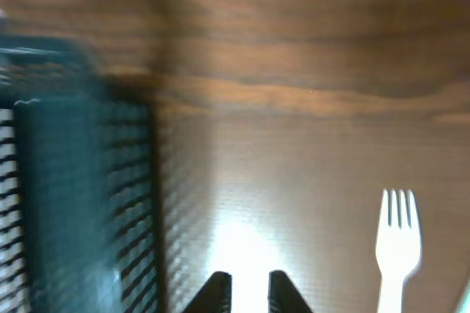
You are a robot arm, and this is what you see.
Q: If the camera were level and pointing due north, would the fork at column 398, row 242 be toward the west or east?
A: east
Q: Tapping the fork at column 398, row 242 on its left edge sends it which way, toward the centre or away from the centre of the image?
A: away from the centre
